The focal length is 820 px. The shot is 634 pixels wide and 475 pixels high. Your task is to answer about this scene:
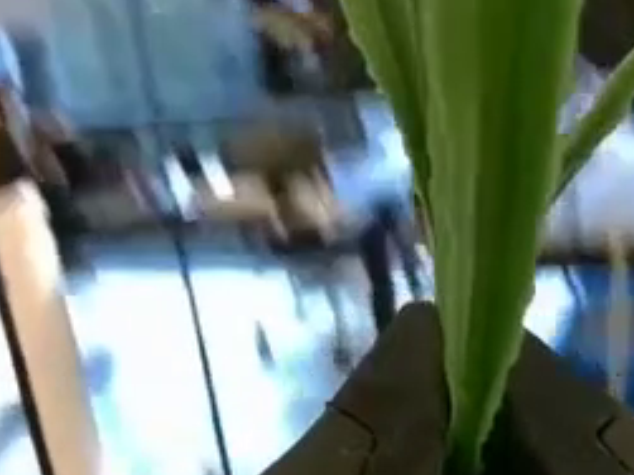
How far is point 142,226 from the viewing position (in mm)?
2254

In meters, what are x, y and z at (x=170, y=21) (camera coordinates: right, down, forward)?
(-0.614, -0.916, 3.469)

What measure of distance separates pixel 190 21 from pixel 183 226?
152.3 centimetres

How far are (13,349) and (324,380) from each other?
113.5 cm

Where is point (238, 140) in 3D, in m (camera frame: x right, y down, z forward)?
(-0.231, -0.295, 2.473)

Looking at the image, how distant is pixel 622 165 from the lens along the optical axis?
112.7cm

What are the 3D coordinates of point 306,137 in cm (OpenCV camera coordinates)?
(-2.6, -29.4, 239.3)

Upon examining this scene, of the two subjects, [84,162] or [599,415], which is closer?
[599,415]

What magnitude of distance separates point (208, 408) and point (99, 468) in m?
0.596

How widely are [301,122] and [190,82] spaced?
1265 mm

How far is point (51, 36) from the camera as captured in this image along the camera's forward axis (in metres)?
3.650

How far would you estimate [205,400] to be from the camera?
2.992m

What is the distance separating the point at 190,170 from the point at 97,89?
1.391 m

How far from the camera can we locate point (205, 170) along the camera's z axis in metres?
2.477

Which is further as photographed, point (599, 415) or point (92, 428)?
point (92, 428)

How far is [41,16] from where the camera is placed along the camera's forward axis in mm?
3537

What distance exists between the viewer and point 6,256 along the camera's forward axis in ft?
6.885

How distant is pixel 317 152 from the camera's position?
7.789 ft

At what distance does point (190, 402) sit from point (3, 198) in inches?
45.08

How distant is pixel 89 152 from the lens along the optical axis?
2.679m
